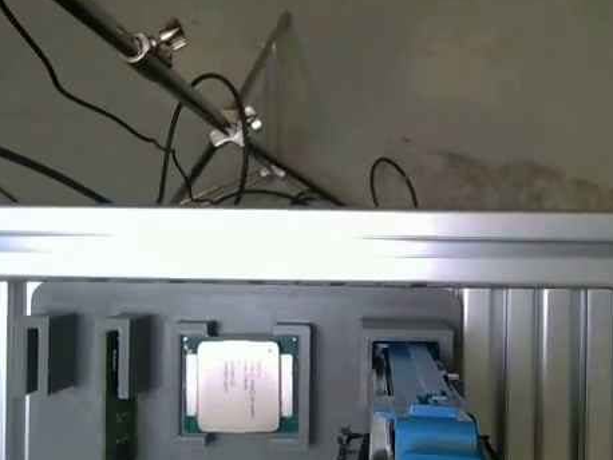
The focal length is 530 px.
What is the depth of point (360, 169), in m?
1.11
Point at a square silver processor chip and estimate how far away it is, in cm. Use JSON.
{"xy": [237, 399], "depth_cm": 24.0}
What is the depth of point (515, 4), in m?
1.12
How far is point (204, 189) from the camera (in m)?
1.04
